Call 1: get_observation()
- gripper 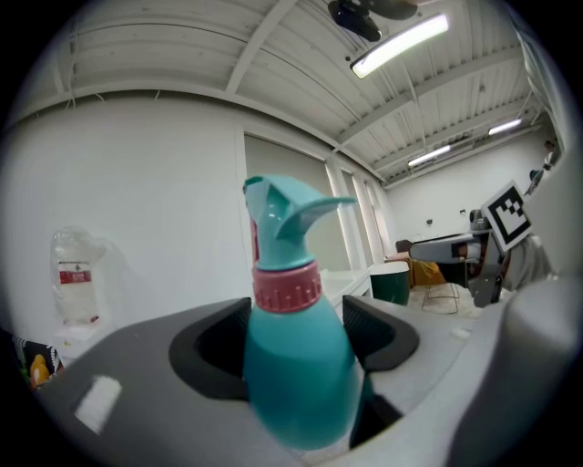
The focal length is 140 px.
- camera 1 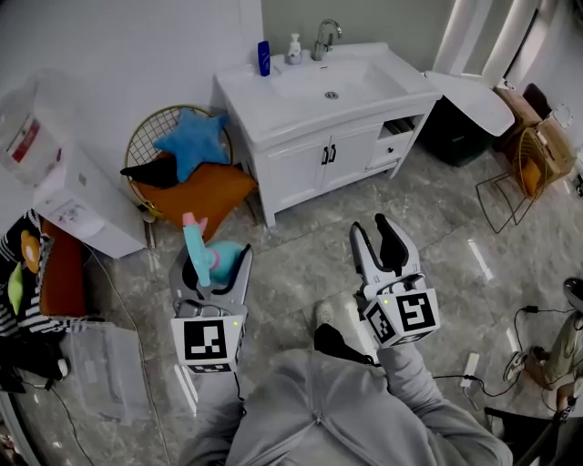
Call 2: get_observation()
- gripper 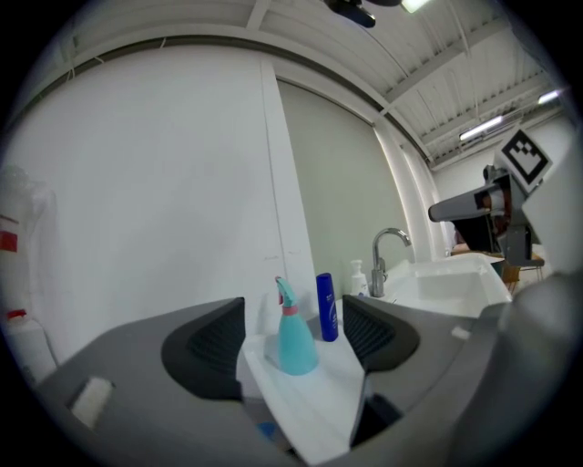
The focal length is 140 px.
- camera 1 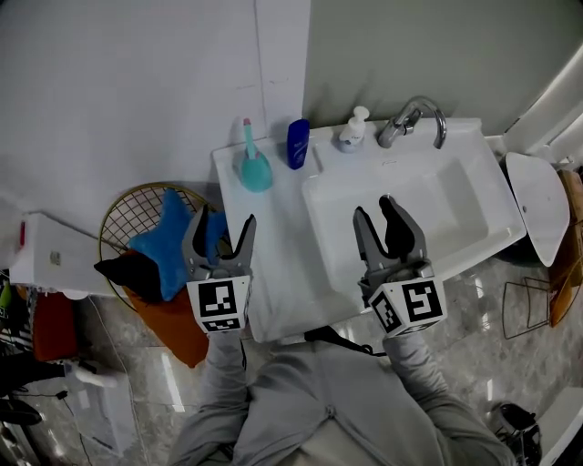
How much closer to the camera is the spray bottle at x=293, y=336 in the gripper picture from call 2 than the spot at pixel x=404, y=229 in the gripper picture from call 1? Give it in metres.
3.46

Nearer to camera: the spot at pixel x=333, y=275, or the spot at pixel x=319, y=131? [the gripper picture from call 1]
spot at pixel x=333, y=275

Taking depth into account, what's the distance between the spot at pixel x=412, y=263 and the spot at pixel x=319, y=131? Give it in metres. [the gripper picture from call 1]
2.56

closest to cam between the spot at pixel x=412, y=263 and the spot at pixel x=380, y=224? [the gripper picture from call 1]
spot at pixel x=412, y=263

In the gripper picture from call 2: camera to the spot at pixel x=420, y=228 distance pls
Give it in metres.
1.16

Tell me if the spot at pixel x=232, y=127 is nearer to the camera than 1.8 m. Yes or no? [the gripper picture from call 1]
Yes

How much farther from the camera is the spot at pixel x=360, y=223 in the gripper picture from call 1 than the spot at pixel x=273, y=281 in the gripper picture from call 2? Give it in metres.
2.15

